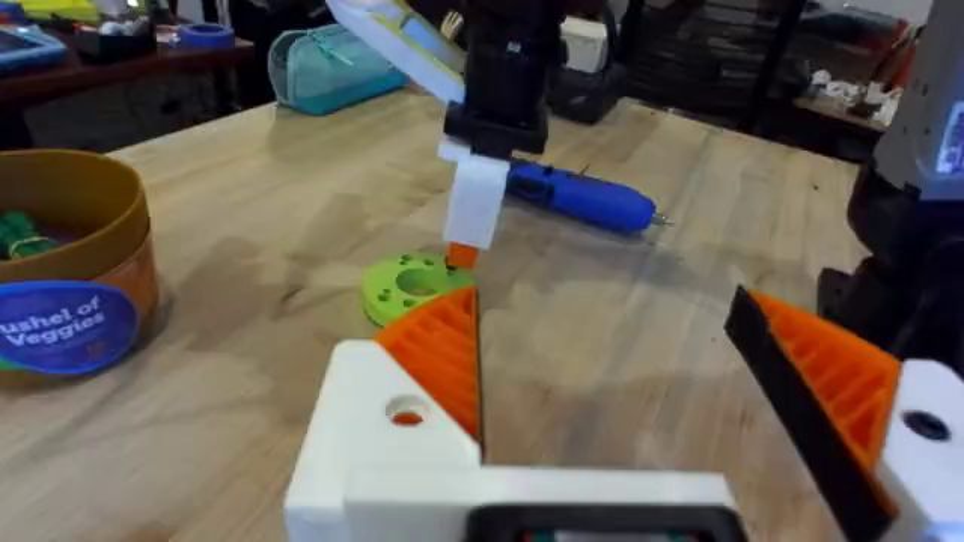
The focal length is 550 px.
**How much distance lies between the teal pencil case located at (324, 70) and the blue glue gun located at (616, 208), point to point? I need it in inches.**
16.9 inches

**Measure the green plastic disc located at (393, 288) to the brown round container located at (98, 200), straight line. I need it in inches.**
8.4 inches

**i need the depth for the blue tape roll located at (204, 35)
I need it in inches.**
53.0 inches

